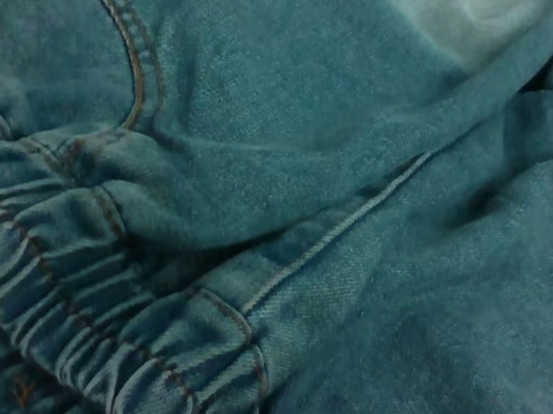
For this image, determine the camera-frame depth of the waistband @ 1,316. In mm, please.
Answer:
195
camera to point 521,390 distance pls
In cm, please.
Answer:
26.6
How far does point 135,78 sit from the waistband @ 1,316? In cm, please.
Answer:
10.5
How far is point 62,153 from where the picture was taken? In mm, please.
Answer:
227
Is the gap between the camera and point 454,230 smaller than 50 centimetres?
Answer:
yes
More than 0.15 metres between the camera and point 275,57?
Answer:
yes
